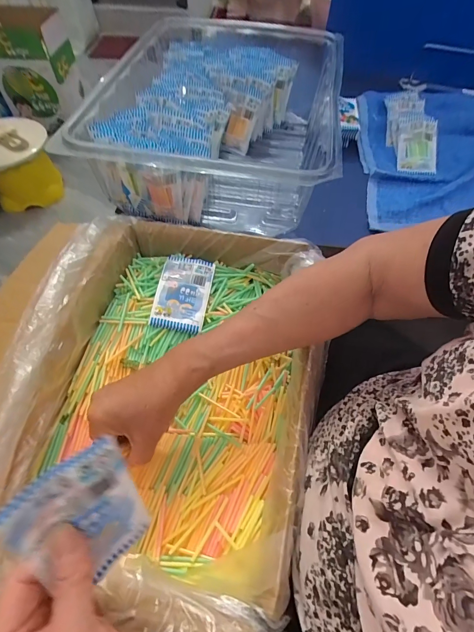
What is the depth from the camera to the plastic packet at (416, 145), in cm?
59.2
